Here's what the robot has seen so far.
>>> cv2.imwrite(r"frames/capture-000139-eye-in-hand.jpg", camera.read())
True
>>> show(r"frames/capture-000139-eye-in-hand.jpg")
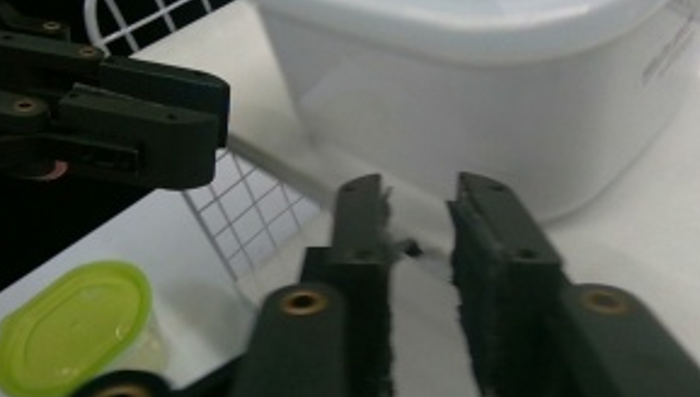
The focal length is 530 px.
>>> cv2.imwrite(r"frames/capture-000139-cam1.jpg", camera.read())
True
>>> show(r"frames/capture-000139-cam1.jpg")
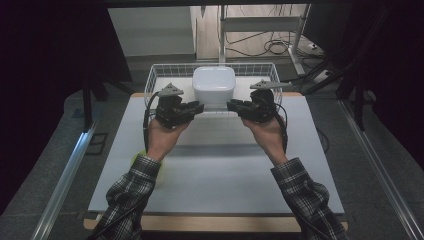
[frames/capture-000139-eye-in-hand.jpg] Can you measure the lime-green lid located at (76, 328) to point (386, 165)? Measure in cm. around 28.2 cm
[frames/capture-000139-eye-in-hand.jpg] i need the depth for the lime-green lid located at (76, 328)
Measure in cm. around 35.5 cm
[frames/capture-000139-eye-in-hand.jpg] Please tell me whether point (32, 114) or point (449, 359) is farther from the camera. point (449, 359)
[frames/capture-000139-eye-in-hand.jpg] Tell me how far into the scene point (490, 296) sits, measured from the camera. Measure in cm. around 7.5 cm
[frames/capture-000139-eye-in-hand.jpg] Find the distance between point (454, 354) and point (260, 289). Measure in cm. around 15.3 cm
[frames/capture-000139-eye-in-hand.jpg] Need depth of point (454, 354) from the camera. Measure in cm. around 32.3 cm
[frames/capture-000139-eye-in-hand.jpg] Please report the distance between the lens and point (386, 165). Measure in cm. around 17.3 cm
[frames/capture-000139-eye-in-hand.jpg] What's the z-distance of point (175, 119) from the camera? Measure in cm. around 14.1 cm
